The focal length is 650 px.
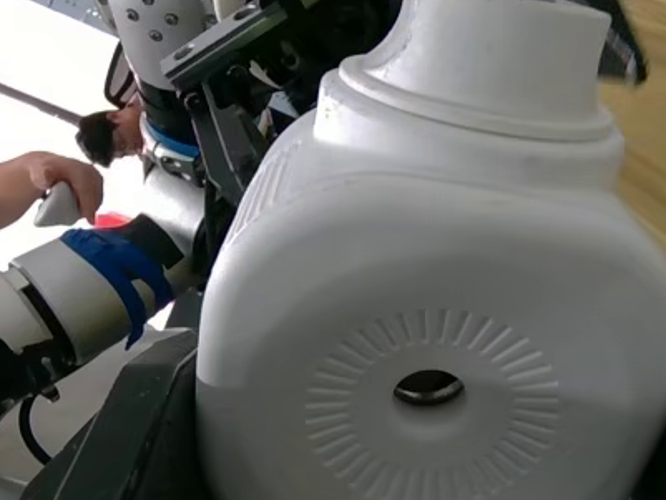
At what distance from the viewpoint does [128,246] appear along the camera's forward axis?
33.4 centimetres

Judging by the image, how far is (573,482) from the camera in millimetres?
80

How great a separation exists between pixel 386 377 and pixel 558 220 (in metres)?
0.027

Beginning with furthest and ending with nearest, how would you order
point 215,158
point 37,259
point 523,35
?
point 37,259 → point 215,158 → point 523,35

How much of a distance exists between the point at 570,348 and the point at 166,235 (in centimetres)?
29.8

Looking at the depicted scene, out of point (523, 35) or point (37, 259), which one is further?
point (37, 259)

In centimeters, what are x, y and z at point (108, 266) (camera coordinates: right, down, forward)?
(-10.9, 0.8, 32.2)

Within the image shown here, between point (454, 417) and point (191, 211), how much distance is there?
28.2 centimetres

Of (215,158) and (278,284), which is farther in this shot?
(215,158)

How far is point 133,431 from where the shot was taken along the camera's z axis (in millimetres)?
71

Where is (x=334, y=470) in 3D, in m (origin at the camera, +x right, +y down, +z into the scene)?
(0.000, 0.028, 0.082)

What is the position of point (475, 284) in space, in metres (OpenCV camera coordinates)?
(0.015, 0.004, 0.068)

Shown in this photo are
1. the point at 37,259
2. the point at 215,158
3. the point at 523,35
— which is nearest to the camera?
the point at 523,35

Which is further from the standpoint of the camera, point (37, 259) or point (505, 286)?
point (37, 259)

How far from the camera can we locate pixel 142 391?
7.9cm

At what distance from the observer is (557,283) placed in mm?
67

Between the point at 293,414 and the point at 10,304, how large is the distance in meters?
0.254

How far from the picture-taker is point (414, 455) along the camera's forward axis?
0.081m

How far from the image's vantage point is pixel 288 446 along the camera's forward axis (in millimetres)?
79

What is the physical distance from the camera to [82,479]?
6.5 cm

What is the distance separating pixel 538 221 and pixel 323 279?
2.3cm

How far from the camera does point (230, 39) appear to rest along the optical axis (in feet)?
0.594
